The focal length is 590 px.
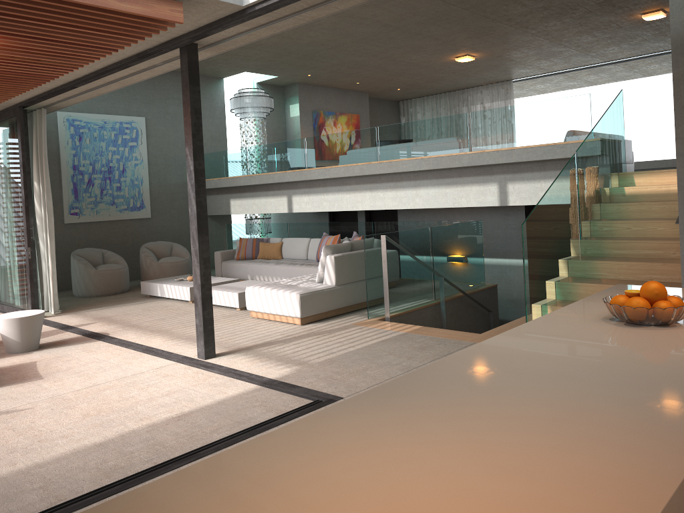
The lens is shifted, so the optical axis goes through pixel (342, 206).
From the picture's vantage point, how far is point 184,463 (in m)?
3.31

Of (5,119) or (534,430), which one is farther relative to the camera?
(5,119)

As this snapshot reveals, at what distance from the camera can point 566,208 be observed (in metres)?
5.94

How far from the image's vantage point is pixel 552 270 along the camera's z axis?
564 cm

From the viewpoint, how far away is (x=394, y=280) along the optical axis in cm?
728

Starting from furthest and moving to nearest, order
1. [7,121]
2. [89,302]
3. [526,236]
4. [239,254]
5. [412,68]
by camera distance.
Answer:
[412,68]
[239,254]
[89,302]
[7,121]
[526,236]

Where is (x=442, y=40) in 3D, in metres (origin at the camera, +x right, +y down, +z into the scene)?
(1.90, -3.15, 11.17)

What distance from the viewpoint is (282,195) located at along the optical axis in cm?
1122

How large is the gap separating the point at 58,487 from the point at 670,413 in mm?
3062

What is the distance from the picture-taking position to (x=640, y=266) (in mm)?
5460

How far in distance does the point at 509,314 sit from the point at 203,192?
6370 mm

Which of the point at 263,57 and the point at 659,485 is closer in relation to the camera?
the point at 659,485

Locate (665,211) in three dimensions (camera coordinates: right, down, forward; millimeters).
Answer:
(3382, 47, 6169)

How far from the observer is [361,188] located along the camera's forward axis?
987 centimetres

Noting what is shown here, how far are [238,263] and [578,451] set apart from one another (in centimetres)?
939

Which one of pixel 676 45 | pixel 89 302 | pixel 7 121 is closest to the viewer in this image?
pixel 676 45

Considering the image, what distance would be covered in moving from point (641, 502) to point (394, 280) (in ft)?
20.7

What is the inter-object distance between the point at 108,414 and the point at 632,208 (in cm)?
548

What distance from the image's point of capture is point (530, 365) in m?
1.80

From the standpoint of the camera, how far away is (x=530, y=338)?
2.13m

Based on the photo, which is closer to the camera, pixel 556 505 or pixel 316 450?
pixel 556 505

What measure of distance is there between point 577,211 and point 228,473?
5.64 m

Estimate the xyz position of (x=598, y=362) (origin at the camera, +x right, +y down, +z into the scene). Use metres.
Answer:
(0.78, 0.47, 1.80)
